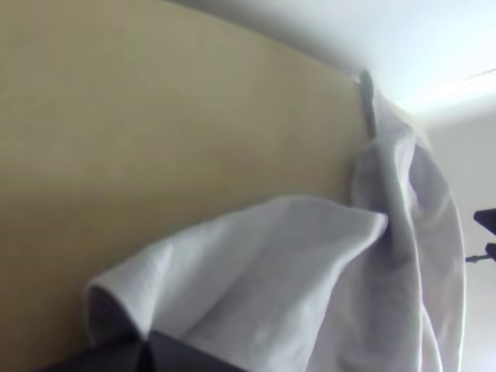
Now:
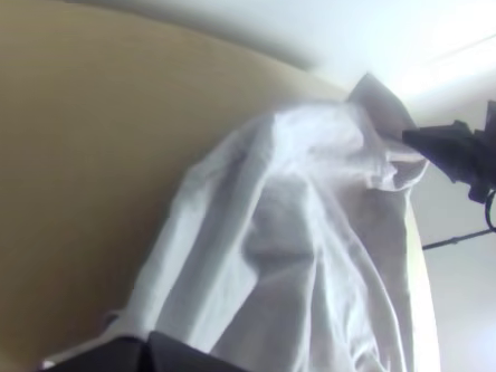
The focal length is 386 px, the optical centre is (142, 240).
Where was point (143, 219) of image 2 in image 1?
out of view
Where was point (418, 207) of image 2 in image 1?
hidden
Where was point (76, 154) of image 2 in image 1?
hidden
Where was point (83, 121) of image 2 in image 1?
[135, 223]
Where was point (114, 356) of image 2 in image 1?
on the gripper
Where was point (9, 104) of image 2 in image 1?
out of view
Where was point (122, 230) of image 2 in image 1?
out of view
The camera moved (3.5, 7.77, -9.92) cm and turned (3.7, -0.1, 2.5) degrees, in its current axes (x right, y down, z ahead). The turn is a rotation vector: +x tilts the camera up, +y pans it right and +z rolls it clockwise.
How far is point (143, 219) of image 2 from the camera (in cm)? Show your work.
In image 1: out of view, so can't triangulate
Depth by eye: about 24.3 cm
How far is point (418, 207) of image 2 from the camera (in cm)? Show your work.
In image 1: hidden, so can't triangulate
Depth by eye: about 125.7 cm
